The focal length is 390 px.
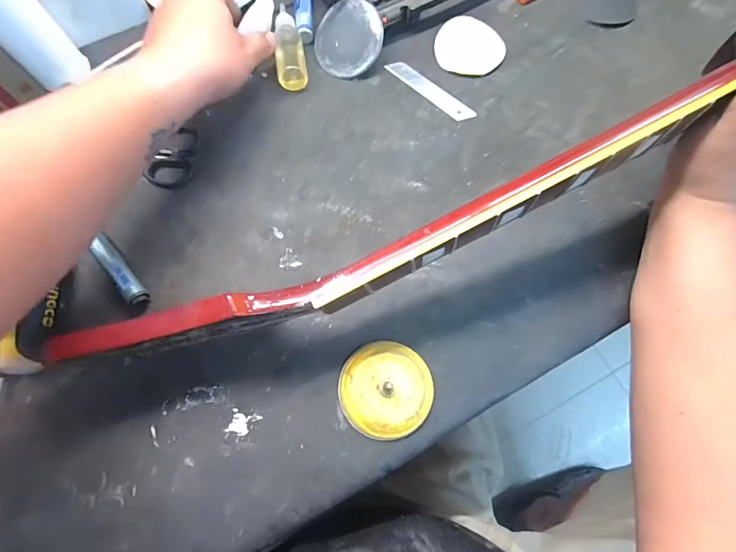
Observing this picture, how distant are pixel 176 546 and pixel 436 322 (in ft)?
0.81

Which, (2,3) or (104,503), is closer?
(104,503)

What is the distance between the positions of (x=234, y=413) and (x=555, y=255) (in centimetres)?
29.7

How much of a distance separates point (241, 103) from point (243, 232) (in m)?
0.14

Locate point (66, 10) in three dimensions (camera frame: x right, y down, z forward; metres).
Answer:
(-0.288, -0.254, 0.379)

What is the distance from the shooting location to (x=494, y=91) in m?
0.40

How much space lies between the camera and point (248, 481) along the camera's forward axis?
292 millimetres

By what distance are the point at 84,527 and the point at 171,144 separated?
0.31 metres

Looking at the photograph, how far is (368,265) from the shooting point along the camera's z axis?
0.25 metres

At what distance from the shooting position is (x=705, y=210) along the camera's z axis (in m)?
0.28

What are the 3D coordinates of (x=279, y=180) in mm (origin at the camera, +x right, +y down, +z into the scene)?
(-83, -90, 369)

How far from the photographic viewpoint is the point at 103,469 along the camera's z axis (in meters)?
0.29

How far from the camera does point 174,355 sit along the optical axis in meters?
0.32

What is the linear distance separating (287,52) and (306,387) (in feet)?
1.08

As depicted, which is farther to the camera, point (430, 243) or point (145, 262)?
point (145, 262)

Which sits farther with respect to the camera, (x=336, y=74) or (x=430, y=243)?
(x=336, y=74)

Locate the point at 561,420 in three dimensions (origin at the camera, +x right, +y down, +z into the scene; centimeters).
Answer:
(48.6, 36.3, 98.6)

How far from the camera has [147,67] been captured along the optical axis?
0.27 metres

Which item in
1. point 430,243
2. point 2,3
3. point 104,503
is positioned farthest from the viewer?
point 2,3

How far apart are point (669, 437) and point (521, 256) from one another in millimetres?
167

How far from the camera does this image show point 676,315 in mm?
284

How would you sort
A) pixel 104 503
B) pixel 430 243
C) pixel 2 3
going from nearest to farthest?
pixel 430 243 → pixel 104 503 → pixel 2 3

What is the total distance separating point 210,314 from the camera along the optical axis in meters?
0.24
